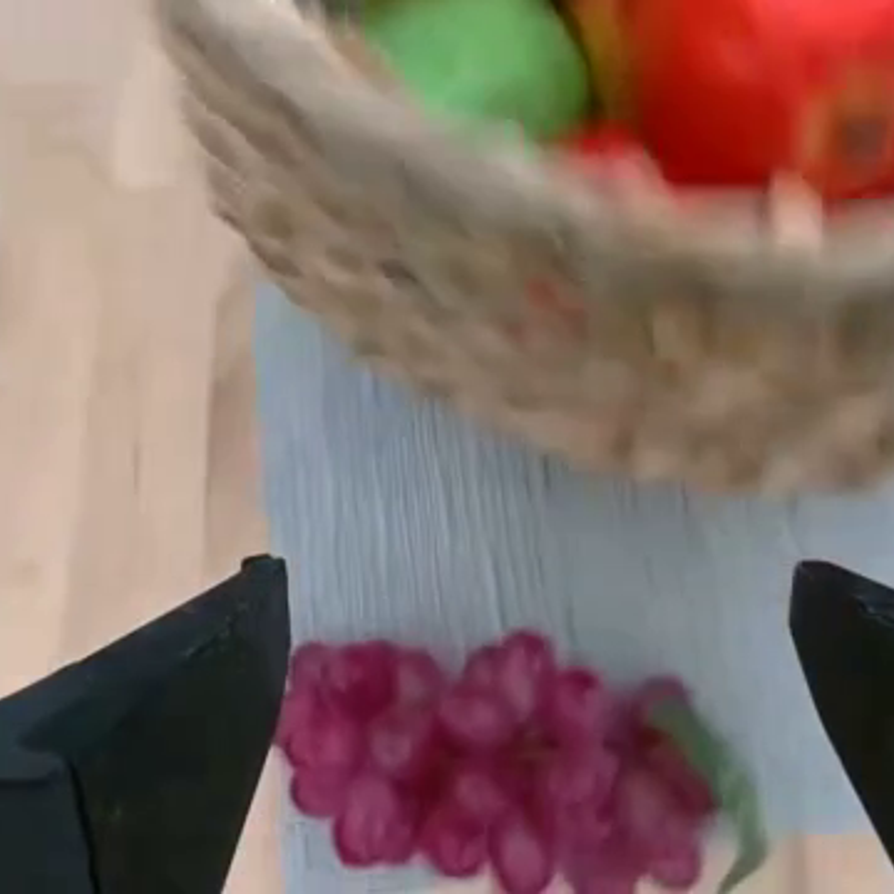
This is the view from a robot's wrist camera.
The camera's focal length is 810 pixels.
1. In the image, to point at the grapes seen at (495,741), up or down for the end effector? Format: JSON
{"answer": "down"}
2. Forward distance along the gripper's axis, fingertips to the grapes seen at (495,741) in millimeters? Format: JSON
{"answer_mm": 74}
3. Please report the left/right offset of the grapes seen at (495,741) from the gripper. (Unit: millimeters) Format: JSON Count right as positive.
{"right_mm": -6}
